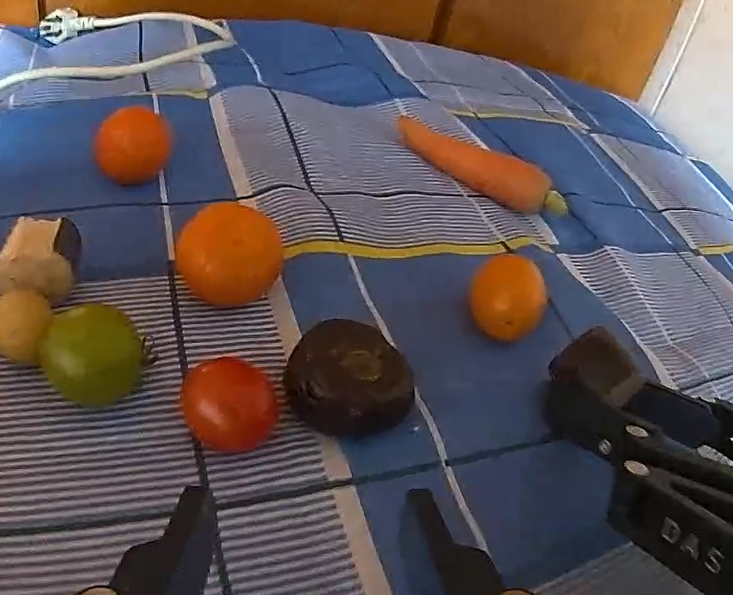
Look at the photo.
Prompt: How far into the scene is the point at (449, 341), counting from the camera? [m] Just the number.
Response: 0.215

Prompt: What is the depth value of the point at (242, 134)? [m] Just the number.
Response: 0.292

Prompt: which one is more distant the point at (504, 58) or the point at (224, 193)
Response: point at (504, 58)

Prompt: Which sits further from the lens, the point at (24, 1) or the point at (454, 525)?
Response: point at (24, 1)

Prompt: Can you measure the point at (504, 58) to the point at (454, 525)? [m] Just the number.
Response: 0.569

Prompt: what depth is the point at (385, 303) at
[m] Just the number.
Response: 0.223

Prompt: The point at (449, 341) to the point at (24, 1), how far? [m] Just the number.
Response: 0.441

